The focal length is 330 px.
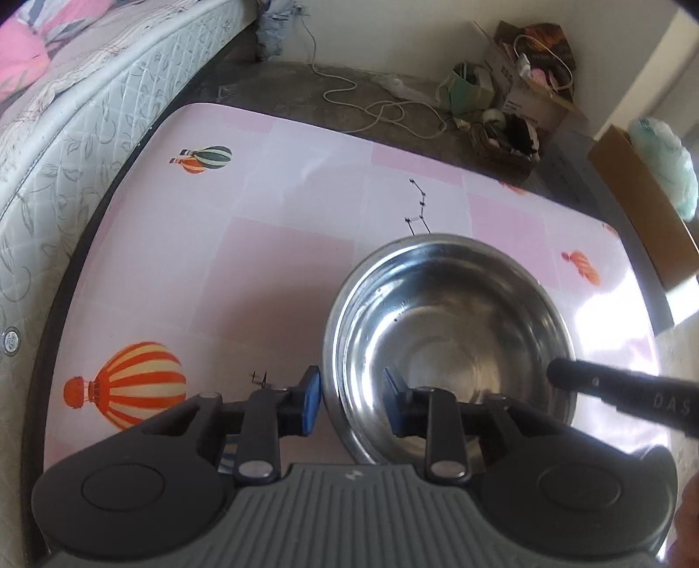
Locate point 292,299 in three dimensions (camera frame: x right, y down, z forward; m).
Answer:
(-0.041, 0.000, 0.220)

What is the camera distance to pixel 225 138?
27.0cm

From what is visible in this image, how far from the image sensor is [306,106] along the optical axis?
108.0 centimetres

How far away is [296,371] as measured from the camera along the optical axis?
0.199 m

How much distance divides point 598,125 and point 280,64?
4.542ft

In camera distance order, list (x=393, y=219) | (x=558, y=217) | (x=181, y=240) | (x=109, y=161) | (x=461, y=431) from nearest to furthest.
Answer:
(x=461, y=431), (x=181, y=240), (x=393, y=219), (x=558, y=217), (x=109, y=161)

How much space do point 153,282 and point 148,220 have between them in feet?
0.190

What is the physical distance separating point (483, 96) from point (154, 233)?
1.306 m

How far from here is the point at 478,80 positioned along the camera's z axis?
1053 mm

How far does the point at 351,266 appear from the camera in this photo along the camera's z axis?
24.0 cm

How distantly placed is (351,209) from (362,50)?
4.619 ft

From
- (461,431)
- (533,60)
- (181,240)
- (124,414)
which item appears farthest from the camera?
(533,60)

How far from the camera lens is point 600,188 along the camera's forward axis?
572mm

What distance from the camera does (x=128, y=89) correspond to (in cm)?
42.5

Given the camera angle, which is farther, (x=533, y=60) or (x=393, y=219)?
(x=533, y=60)

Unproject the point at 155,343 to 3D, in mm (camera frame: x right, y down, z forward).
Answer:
(-129, 30, 184)

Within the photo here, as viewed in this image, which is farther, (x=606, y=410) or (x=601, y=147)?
(x=601, y=147)

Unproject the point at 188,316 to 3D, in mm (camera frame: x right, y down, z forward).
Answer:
(-109, 12, 197)

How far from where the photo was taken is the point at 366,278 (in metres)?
0.174

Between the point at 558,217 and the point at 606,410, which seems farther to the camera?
the point at 558,217

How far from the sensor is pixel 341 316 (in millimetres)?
161

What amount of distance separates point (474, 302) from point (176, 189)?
0.248m

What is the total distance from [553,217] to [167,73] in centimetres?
83.3
